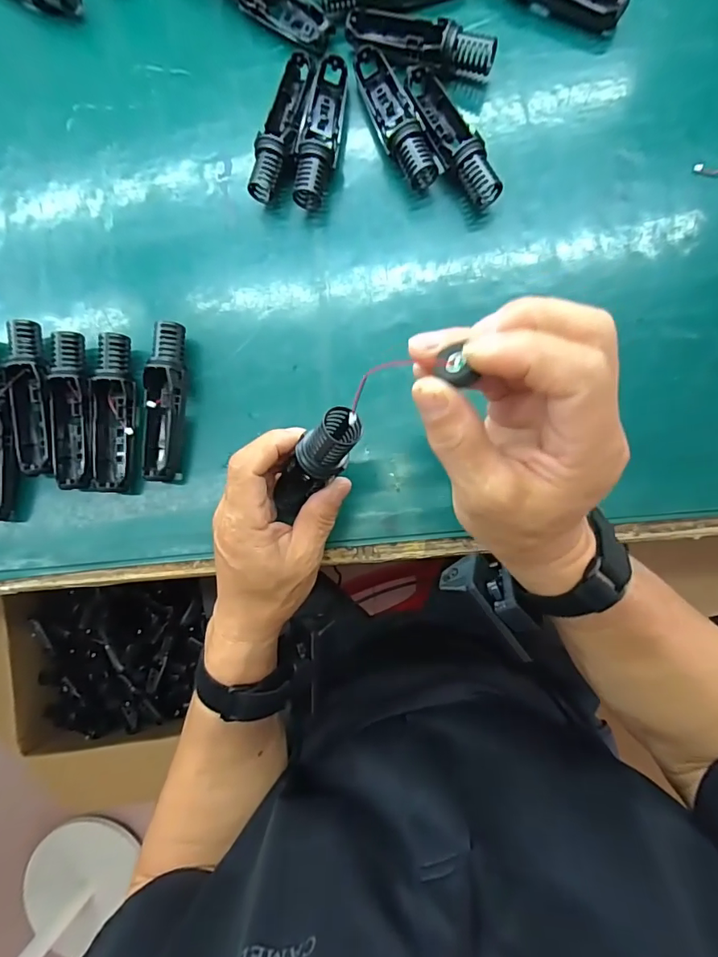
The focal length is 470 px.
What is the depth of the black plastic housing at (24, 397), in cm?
38.0
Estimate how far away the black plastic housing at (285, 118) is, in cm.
38.3
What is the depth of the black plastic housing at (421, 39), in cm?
37.9
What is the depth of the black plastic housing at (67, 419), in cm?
37.9
